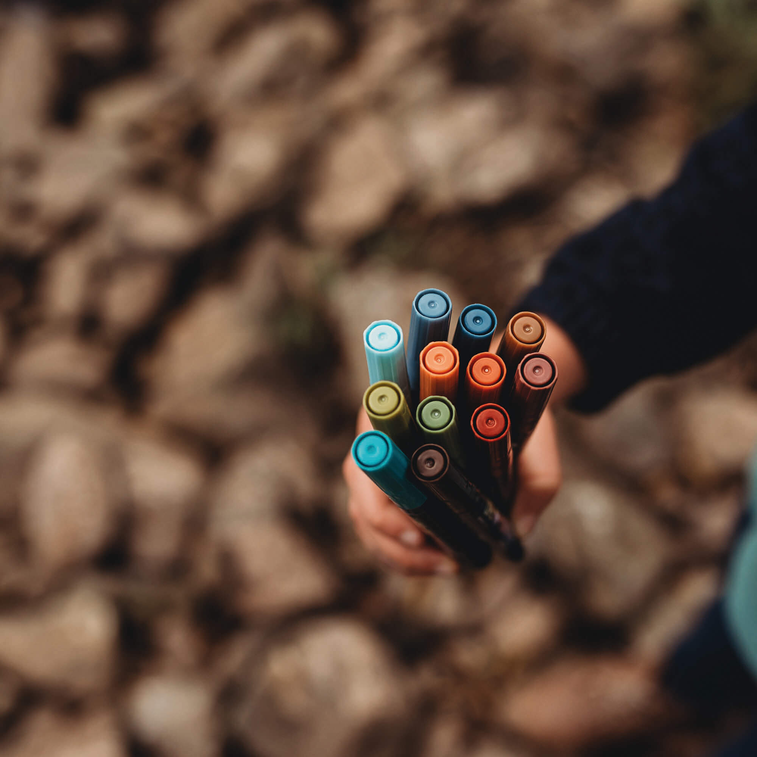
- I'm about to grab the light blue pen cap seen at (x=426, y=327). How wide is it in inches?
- about 0.4 inches
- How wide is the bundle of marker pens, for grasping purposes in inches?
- about 2.0 inches
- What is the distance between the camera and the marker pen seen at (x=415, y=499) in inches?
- about 8.8 inches
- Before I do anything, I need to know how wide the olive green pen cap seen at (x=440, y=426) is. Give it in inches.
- about 0.4 inches
